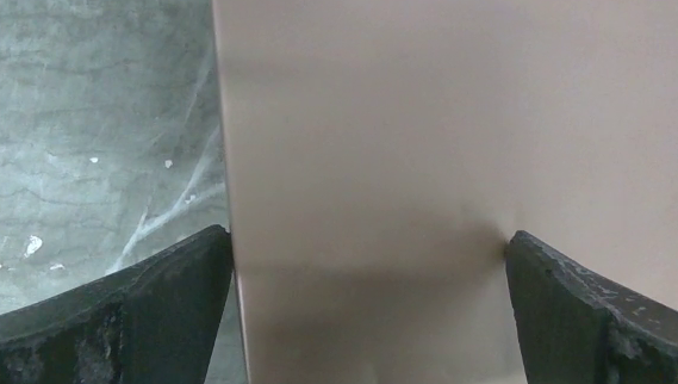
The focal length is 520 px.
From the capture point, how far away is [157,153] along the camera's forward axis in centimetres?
18.4

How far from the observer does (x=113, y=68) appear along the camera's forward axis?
7.00 inches

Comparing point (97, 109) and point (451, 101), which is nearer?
point (451, 101)

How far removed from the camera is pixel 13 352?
0.222 ft

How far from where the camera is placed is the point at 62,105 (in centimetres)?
17.5

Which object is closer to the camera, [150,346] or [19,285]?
[150,346]

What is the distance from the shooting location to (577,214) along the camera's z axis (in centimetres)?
15.0

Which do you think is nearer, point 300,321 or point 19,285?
point 300,321

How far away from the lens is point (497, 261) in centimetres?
14.6

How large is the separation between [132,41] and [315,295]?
0.108 meters

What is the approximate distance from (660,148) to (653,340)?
4.30 inches

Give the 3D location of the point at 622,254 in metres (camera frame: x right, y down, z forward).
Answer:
(0.090, 0.020, 0.155)

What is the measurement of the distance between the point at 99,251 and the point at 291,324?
83mm

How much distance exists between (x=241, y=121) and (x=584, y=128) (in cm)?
9.9

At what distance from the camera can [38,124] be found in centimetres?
17.4

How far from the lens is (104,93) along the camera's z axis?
0.178m

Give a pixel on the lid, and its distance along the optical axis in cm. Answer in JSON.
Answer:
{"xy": [552, 66], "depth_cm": 14.3}

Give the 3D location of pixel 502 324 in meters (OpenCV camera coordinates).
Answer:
(0.048, 0.039, 0.148)
